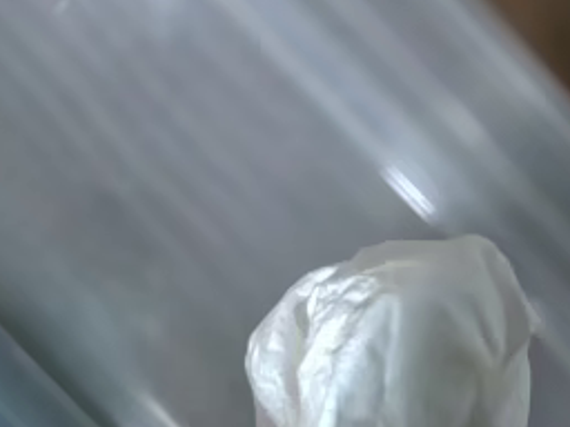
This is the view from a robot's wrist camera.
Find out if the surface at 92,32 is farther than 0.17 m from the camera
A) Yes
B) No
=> A)
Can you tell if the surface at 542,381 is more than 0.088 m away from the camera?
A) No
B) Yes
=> B)
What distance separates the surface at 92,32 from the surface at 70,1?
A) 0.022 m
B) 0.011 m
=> B)
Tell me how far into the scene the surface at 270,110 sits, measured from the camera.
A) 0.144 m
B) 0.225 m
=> B)
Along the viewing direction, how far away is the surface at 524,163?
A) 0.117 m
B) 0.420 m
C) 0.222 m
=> C)
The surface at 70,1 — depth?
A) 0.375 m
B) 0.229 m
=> B)
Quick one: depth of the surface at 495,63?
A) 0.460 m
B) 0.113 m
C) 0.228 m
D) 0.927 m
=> C)
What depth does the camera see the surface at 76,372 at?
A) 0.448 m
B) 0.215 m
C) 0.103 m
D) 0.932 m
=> B)
